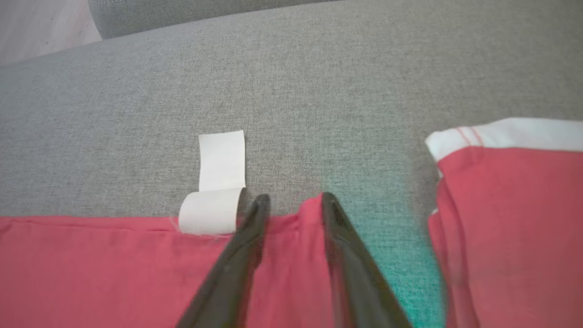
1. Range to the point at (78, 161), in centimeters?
Somewhere near 14 centimeters.
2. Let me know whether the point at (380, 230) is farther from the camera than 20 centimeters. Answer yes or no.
No
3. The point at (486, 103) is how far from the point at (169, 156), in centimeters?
It's about 18 centimeters.
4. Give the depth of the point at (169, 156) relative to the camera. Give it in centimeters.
13 centimeters, roughly.
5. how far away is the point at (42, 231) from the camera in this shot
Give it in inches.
Around 5 inches.
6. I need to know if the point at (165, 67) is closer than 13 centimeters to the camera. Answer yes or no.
No
